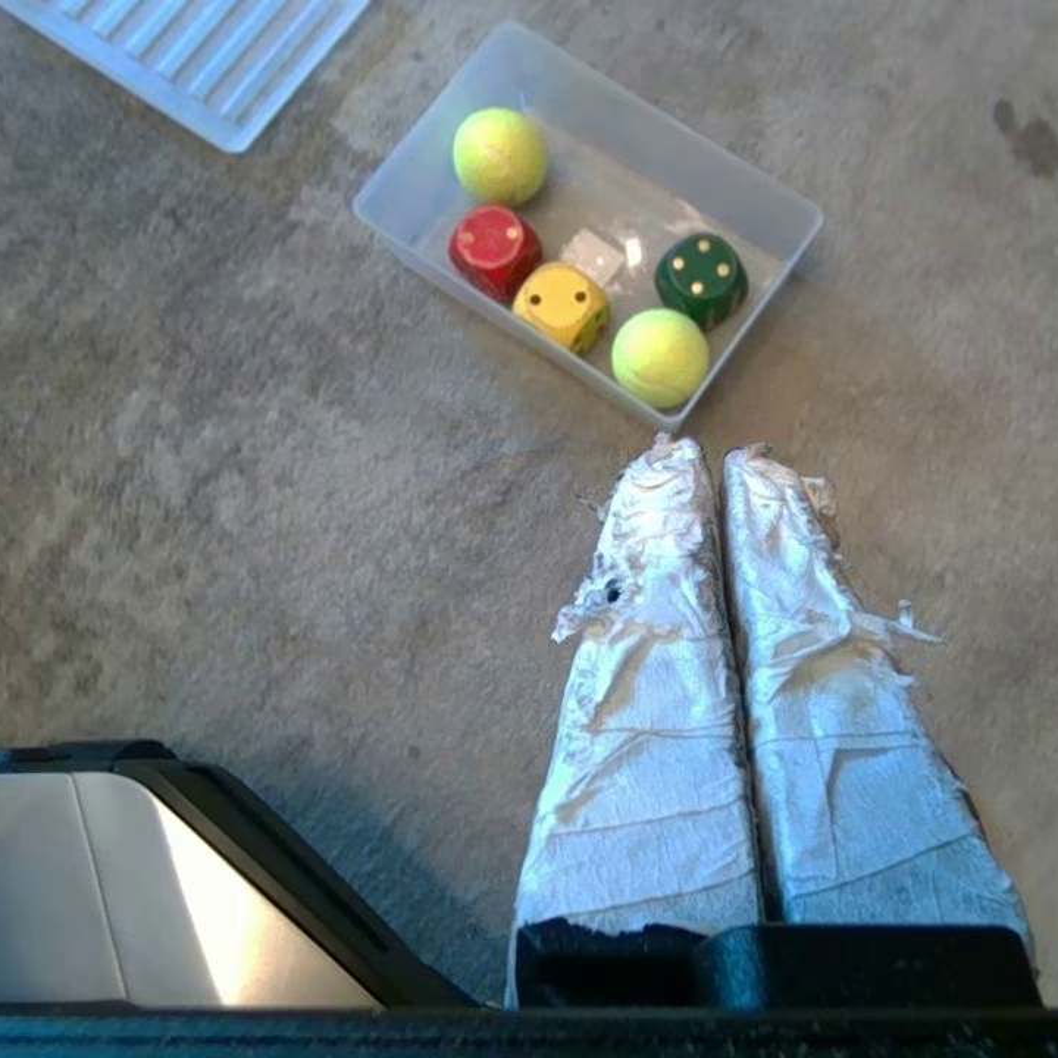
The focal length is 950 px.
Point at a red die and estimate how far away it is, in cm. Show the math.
Position in the image: (494, 252)
Endpoints: (459, 222), (528, 274)
Apparent span = √((528 − 459)² + (274 − 222)²) = 86 px
Physical span ≈ 5.8 cm
Distance from the camera = focal length × physical span / apparent span = 950 × 5.8 / 86 = 64.1 cm
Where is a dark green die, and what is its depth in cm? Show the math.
Position in the image: (697, 274)
Endpoints: (671, 248), (734, 312)
Apparent span = √((734 − 671)² + (312 − 248)²) = 90 px
Physical span ≈ 6.1 cm
Distance from the camera = focal length × physical span / apparent span = 950 × 6.1 / 90 = 64.4 cm
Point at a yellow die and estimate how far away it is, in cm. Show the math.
Position in the image: (560, 303)
Endpoints: (527, 279), (603, 330)
Apparent span = √((603 − 527)² + (330 − 279)²) = 92 px
Physical span ≈ 6.1 cm
Distance from the camera = focal length × physical span / apparent span = 950 × 6.1 / 92 = 63.0 cm
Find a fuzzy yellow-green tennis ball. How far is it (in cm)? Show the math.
Position in the image: (501, 159)
Endpoints: (500, 108), (500, 203)
Apparent span = 203 − 108 = 95 px
Physical span ≈ 6.3 cm
Distance from the camera = focal length × physical span / apparent span = 950 × 6.3 / 95 = 63.0 cm
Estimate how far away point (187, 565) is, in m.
0.668
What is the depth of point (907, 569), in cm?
65.6
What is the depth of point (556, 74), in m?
0.664
